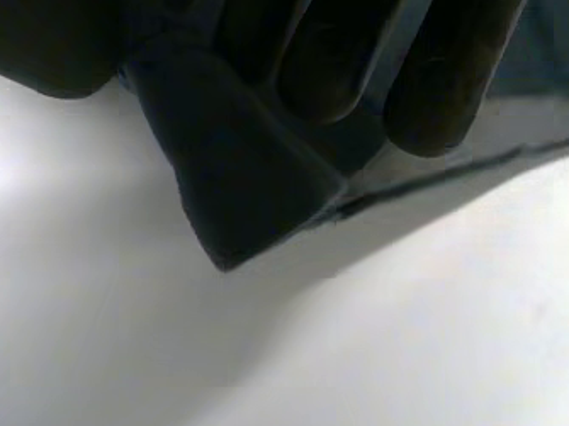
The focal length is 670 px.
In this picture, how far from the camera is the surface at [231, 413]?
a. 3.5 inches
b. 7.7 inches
b.
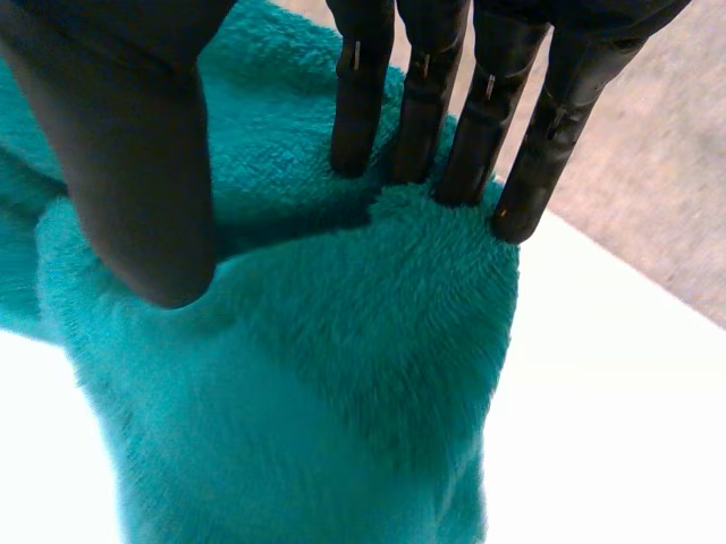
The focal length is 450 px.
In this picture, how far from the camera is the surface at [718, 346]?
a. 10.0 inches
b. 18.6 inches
b.
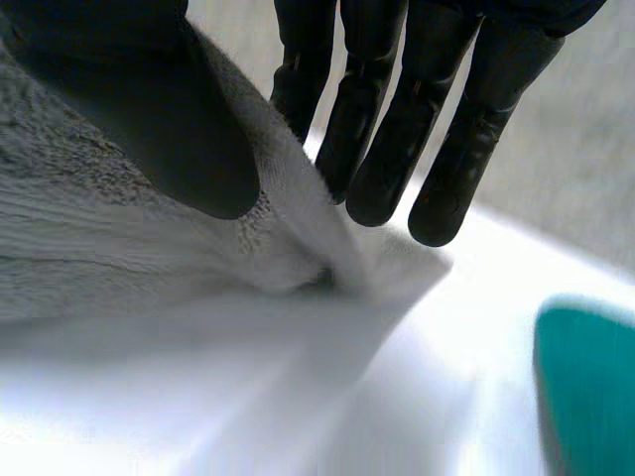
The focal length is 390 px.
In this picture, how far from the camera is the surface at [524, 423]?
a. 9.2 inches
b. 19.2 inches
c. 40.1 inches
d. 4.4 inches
a.
